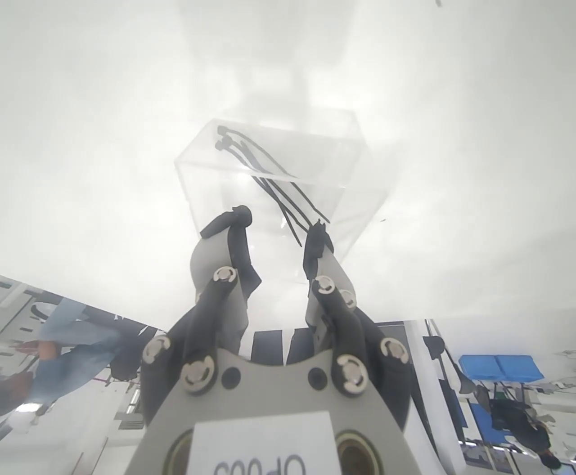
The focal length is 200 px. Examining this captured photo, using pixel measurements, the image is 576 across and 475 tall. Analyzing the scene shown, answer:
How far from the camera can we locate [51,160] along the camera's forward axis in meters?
0.149

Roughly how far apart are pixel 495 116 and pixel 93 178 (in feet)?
0.848

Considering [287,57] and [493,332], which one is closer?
[287,57]

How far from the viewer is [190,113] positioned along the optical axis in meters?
0.114

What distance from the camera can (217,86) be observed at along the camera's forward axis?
0.103 m

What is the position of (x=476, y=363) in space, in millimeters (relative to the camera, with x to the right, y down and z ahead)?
(2542, 1625, 2552)

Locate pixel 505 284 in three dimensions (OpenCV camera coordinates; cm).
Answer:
(23.0, 4.9, 20.2)

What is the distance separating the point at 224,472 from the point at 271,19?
0.146m

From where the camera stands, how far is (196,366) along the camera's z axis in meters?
0.059

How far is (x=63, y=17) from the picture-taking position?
0.090m

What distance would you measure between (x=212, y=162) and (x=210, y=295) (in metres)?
0.094

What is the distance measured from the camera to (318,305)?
8.1 cm

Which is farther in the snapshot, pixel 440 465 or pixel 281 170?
pixel 440 465

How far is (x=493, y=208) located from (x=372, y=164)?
0.094 meters

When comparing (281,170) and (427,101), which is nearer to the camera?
(427,101)

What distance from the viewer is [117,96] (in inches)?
4.40

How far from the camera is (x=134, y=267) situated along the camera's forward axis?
10.26 inches

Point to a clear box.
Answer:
(207, 190)
